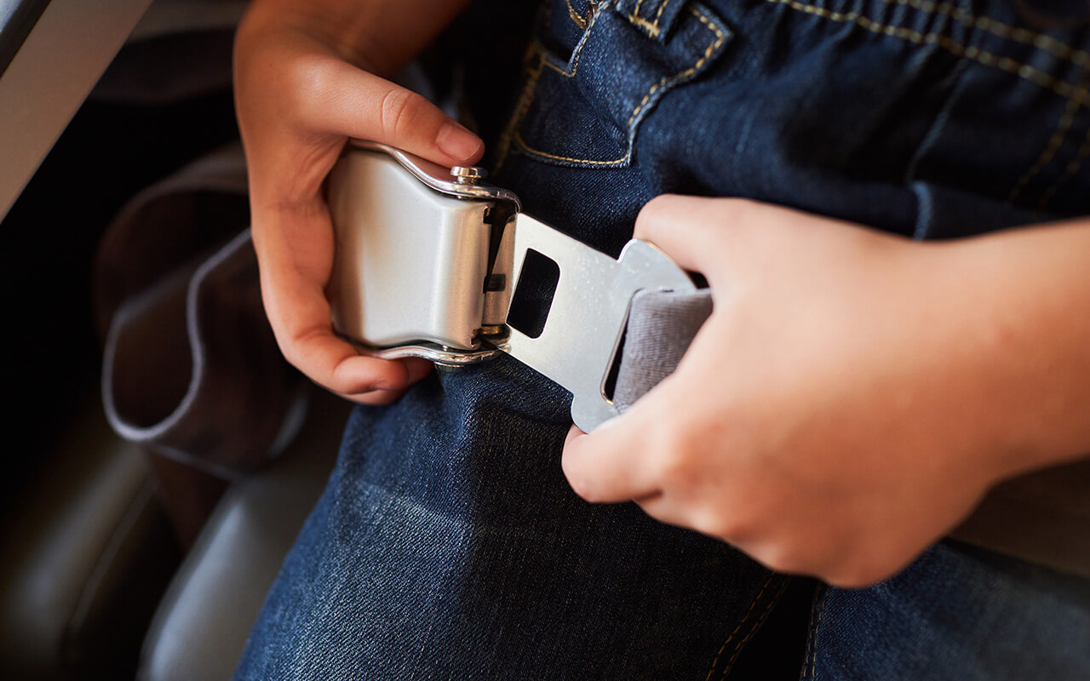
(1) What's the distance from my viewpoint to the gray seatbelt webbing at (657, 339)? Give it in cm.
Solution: About 29.4cm.
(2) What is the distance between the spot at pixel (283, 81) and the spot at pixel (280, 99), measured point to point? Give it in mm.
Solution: About 8mm.
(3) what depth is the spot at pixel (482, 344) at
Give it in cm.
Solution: About 35.3cm.
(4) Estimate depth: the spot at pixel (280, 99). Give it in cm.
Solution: About 38.8cm.
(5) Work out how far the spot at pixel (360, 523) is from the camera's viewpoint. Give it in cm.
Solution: About 38.9cm.
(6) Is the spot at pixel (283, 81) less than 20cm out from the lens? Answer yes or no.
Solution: No.
